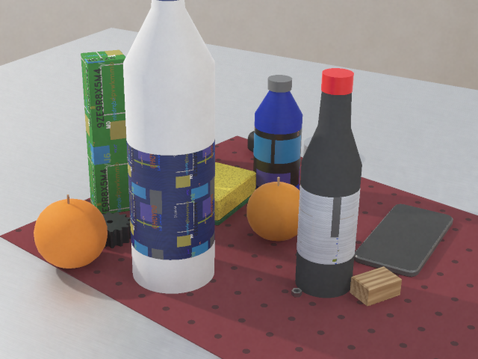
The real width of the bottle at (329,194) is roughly 6cm.
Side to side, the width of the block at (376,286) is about 3cm.
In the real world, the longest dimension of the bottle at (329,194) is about 23cm.
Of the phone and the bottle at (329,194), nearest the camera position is the bottle.
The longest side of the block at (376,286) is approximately 5cm.
